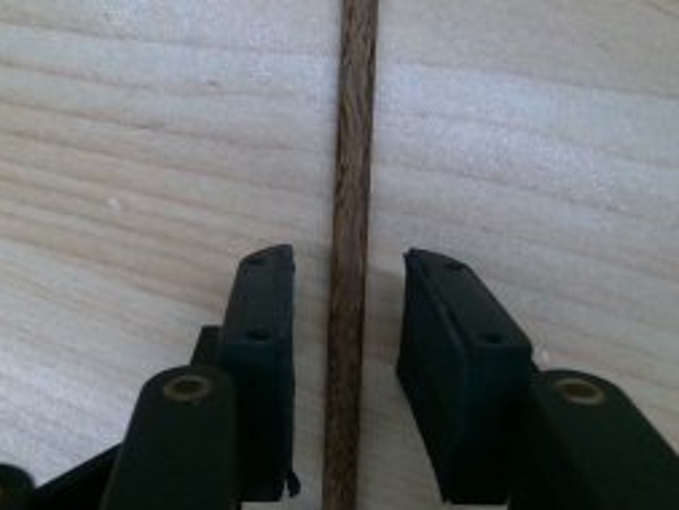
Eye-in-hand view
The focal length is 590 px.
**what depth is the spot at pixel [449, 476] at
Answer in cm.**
7.7 cm

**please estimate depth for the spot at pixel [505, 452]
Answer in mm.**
77 mm

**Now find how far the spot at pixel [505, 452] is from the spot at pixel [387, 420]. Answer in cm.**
3.7 cm

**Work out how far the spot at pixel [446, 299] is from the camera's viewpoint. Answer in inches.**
3.2 in

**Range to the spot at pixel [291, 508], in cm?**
10.7 cm

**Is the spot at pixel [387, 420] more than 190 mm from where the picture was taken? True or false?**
false

